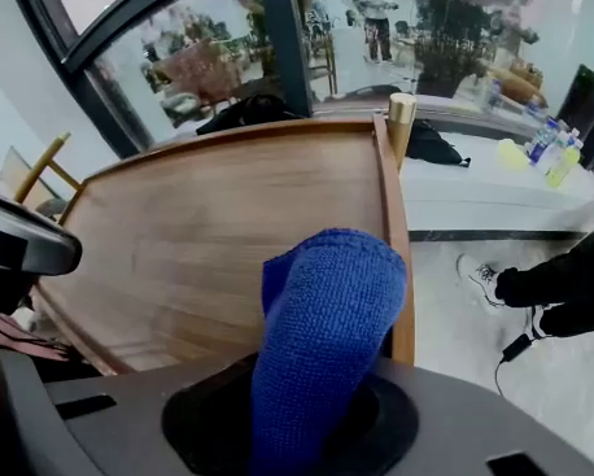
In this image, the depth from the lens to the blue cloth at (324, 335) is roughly 5.1 cm.
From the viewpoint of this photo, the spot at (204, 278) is 14.7 cm away.
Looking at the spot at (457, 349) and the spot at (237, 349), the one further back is the spot at (457, 349).
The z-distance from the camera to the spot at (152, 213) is 20.8 cm.
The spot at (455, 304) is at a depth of 63.7 cm.
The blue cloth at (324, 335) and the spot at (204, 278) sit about 12.7 cm from each other.
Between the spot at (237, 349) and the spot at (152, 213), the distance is 19.8 cm.
